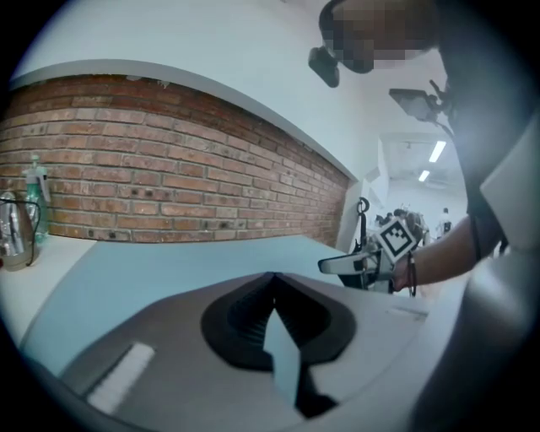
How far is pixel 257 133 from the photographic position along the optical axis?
23.98 inches

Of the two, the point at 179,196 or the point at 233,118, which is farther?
the point at 233,118

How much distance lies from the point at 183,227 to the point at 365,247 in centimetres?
62.5

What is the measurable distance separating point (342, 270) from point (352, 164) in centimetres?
129.5

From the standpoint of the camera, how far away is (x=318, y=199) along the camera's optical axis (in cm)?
108.7

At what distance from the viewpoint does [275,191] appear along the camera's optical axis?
75.9 cm

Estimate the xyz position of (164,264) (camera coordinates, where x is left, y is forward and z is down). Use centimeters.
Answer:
(35.2, 33.1, 17.4)

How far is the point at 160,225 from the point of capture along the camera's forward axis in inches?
16.47

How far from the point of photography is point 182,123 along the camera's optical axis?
39.1 cm

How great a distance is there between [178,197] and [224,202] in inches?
7.87

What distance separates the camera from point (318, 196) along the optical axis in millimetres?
1077

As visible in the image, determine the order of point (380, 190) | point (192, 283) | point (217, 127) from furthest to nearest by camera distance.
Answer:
point (380, 190) > point (217, 127) > point (192, 283)

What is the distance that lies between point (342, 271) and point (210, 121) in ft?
2.279

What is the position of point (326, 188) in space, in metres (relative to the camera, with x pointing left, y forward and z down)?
(-0.530, 1.153, -0.221)

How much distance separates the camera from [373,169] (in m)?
1.262

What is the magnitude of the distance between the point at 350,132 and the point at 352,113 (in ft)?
0.854

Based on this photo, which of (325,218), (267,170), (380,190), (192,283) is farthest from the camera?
(380,190)

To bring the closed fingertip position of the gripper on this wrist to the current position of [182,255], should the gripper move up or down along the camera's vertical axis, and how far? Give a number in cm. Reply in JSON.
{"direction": "down", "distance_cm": 11.1}

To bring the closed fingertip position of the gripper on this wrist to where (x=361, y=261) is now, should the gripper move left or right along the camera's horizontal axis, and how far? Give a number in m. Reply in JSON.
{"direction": "right", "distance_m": 0.170}

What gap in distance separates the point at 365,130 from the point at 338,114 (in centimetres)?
89.6

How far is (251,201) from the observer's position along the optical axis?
66.7 cm

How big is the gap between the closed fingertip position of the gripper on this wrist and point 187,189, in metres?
0.520

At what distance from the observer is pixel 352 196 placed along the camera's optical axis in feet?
4.741

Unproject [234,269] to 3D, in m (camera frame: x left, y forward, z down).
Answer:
(0.128, 0.422, 0.206)

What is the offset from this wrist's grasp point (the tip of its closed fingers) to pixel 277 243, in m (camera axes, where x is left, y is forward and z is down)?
(-0.027, 0.620, 0.131)

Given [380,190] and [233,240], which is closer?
[233,240]
